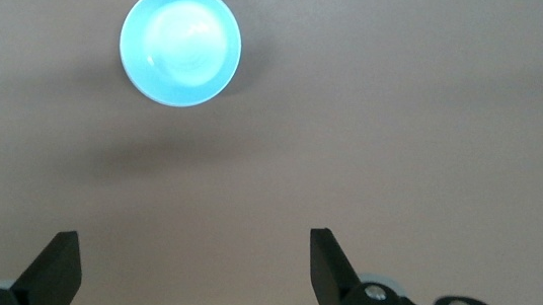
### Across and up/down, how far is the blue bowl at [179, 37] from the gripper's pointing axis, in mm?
32 mm to the left; 90 mm up

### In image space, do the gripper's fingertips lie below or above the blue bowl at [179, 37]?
below

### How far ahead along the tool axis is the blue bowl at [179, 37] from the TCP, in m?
roughly 0.277 m

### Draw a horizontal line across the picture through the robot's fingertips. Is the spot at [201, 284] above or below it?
below

